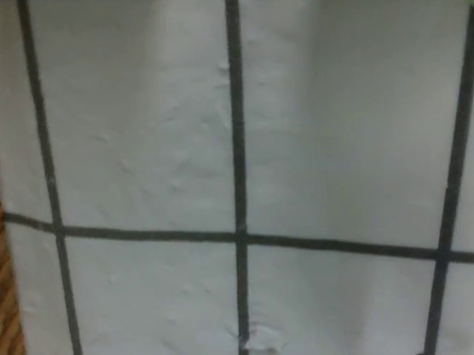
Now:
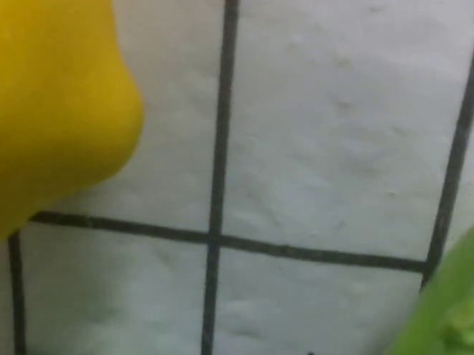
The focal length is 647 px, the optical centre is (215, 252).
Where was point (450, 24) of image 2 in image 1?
out of view
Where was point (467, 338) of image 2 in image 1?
out of view
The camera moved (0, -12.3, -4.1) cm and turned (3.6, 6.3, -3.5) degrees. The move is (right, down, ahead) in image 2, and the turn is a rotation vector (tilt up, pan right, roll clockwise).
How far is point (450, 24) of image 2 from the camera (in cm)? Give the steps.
Same point in image 1: out of view, so can't triangulate
Estimated depth: about 9.8 cm
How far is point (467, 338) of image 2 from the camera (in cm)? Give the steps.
Same point in image 1: out of view, so can't triangulate
Estimated depth: about 8.4 cm
